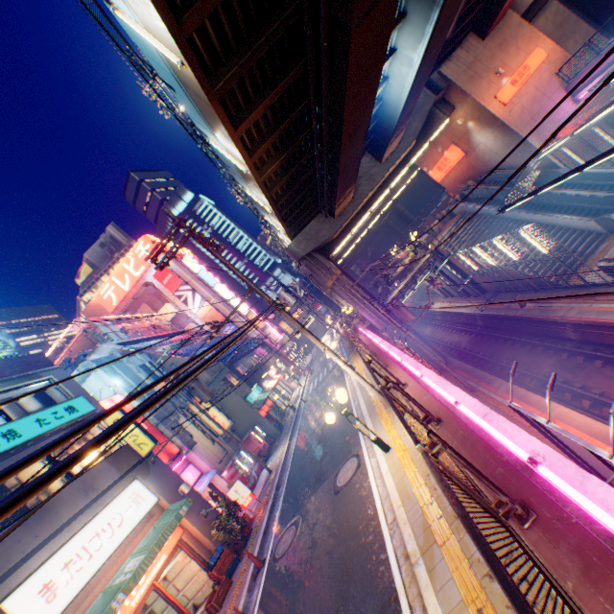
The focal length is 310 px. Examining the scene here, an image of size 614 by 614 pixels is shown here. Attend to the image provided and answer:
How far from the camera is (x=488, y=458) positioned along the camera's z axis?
4168 millimetres

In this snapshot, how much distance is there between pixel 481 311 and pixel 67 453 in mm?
27849

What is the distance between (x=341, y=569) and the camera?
7.11 meters

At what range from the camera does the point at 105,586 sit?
30.5 ft

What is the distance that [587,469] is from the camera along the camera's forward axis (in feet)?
21.7

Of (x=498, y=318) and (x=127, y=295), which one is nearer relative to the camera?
(x=498, y=318)

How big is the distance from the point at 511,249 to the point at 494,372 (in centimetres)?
890

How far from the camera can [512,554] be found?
4.09 metres

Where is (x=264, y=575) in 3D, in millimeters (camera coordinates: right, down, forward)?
(-1406, 8830, 10109)

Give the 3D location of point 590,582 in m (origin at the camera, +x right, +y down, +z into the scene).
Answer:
(2.25, 2.19, 2.44)

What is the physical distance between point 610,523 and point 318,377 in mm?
29190

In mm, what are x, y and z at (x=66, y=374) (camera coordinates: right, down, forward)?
(-11412, 3212, 14578)

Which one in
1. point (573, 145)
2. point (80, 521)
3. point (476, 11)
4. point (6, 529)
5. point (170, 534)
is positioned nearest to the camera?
point (6, 529)

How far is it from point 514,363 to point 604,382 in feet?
35.9

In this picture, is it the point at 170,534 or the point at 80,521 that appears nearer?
the point at 80,521

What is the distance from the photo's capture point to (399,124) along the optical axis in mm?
18953

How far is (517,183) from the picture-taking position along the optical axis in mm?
15227

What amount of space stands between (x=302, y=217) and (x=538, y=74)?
20157mm

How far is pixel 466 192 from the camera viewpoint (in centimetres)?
2797

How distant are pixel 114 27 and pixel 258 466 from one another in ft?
72.8

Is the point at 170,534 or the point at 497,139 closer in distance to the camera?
the point at 170,534

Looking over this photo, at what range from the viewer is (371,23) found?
786 cm

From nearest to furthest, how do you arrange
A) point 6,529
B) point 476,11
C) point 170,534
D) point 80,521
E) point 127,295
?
point 6,529
point 80,521
point 170,534
point 476,11
point 127,295
